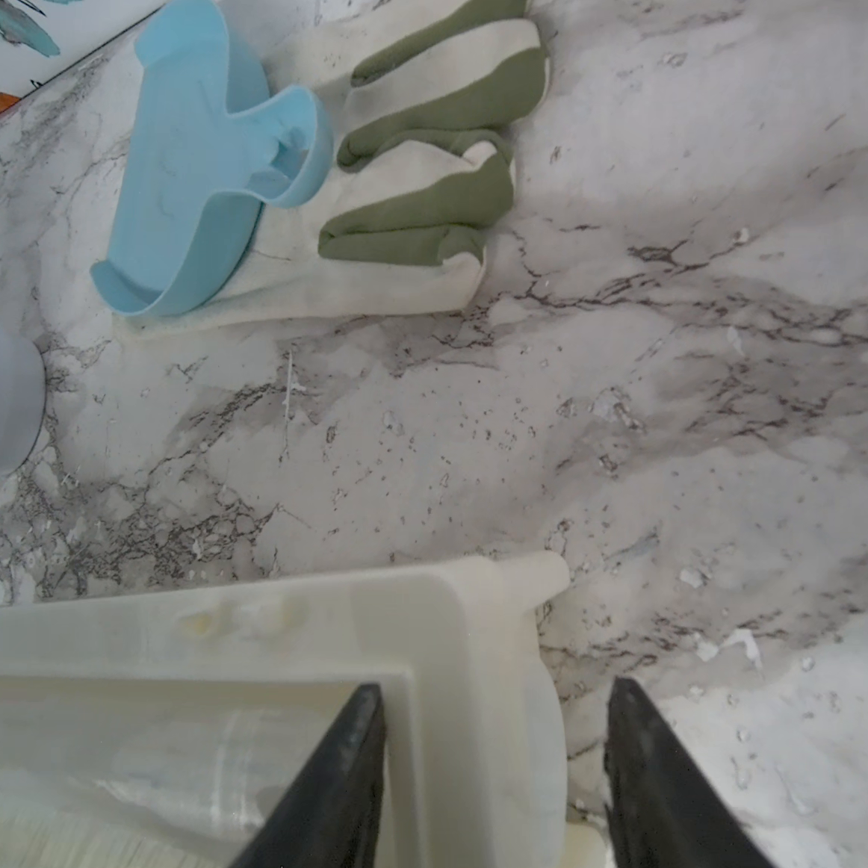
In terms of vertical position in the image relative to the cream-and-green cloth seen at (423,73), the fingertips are further down.
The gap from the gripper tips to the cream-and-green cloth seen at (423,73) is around 20 cm.
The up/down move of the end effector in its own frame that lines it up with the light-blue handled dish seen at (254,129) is 10 cm up.
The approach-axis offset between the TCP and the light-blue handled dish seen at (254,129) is 16 cm.
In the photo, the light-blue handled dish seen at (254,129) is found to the left of the gripper.
